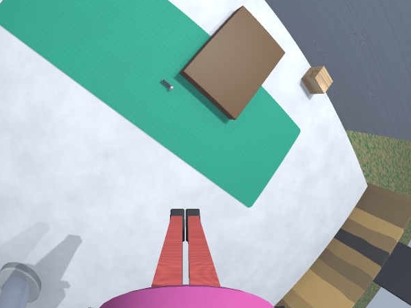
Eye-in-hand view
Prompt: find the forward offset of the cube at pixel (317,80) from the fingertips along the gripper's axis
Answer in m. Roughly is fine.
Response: 0.32 metres.

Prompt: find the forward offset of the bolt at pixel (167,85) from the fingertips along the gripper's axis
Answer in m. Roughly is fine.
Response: 0.26 metres.

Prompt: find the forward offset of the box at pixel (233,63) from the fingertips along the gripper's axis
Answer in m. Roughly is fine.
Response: 0.28 metres.

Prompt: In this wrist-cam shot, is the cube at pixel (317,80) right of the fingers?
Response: Yep.

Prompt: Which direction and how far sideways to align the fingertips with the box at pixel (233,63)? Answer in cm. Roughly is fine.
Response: Right: 8 centimetres.

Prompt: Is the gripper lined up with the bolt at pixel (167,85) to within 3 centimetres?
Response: Nope.

